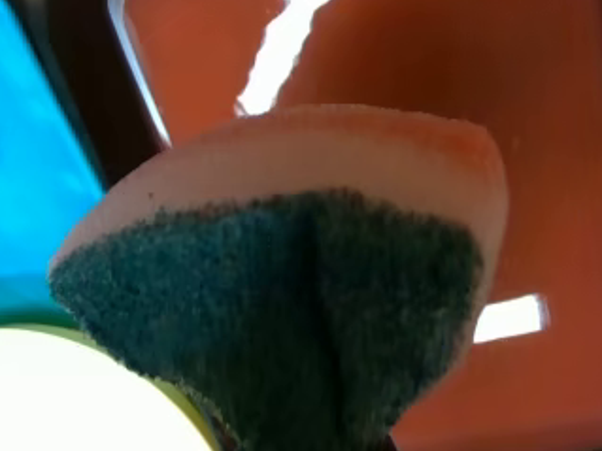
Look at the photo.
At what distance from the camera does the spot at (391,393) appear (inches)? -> 2.7 inches
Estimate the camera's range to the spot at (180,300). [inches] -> 2.8 inches
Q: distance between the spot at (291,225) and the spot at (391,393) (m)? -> 0.022 metres
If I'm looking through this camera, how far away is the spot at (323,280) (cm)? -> 6.7 centimetres
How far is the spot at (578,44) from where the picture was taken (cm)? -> 20.7 centimetres
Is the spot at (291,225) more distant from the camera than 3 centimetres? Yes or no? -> Yes
